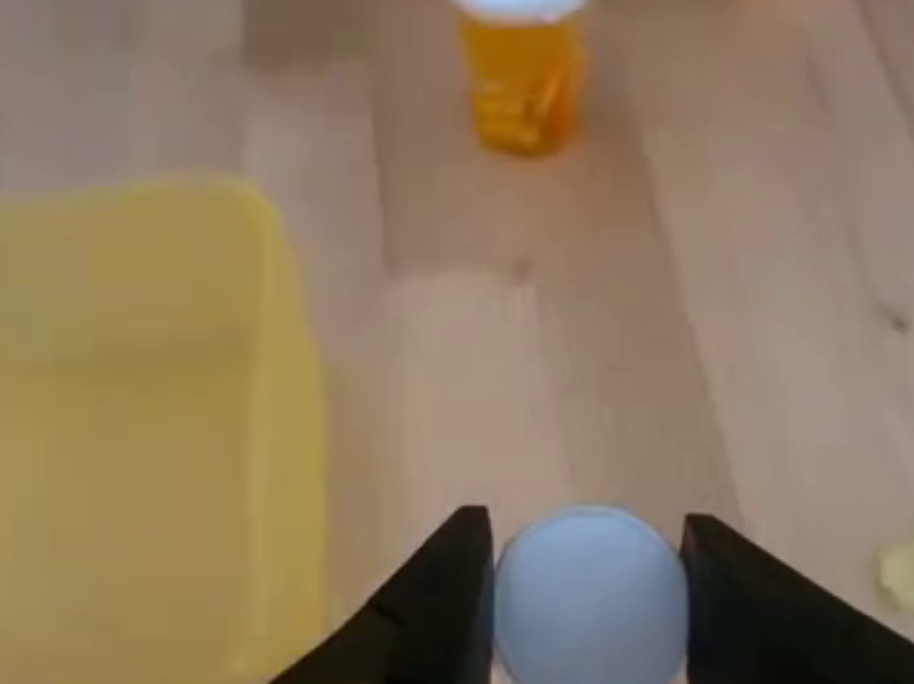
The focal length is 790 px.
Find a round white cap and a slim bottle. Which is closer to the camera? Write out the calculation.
Round white cap: pixel (587, 585), depth ~ 9.9 cm
Slim bottle: pixel (507, 23), depth ~ 22.7 cm
Depths: 9.9 < 22.7
Answer: round white cap
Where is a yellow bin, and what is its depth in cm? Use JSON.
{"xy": [35, 414], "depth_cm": 24.6}
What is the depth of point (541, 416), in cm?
24.2
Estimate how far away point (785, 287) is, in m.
0.257
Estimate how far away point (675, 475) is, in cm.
23.3
